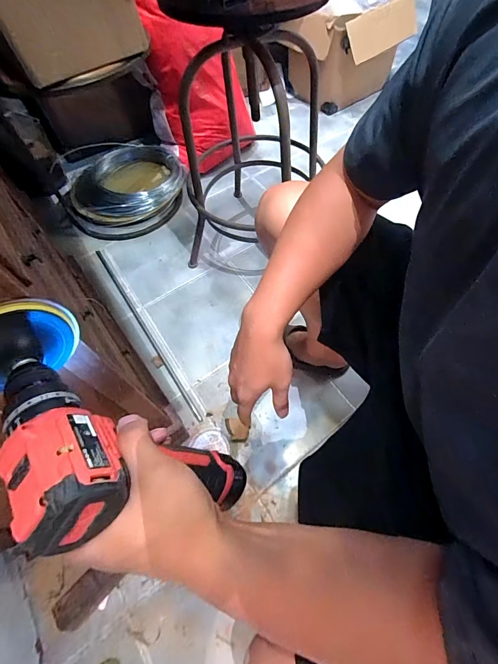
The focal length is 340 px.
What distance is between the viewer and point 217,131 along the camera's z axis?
121.9 cm

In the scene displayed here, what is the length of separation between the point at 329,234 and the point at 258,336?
0.15 meters

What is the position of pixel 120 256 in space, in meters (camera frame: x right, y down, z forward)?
(-0.417, -0.267, 1.164)

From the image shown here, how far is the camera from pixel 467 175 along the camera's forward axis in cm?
21.2

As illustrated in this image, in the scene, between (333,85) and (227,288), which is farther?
(333,85)

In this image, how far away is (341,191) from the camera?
39.4 centimetres

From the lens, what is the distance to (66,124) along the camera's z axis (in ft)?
4.22

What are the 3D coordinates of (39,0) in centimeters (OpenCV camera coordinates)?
(-42.0, -67.3, 64.3)

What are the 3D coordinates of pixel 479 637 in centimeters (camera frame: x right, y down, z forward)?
(15.5, 19.7, 24.6)

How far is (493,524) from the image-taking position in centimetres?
22.6

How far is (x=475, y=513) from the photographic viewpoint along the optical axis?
0.807ft

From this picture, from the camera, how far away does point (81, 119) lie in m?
1.29

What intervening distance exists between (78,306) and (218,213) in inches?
28.98

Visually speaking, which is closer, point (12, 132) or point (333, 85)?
point (12, 132)

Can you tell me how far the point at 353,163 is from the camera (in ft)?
1.17

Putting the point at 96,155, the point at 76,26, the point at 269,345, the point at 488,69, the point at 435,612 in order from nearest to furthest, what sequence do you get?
the point at 488,69 < the point at 435,612 < the point at 269,345 < the point at 76,26 < the point at 96,155

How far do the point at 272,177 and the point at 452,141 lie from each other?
1203 mm

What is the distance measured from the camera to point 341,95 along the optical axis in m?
1.42

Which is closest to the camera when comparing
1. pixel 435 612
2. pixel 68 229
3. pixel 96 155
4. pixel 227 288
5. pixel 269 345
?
pixel 435 612

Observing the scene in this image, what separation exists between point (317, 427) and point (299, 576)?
2.019ft

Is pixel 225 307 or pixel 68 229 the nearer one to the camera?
pixel 225 307

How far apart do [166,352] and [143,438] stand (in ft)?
2.37

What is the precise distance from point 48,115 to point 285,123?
107.1 centimetres
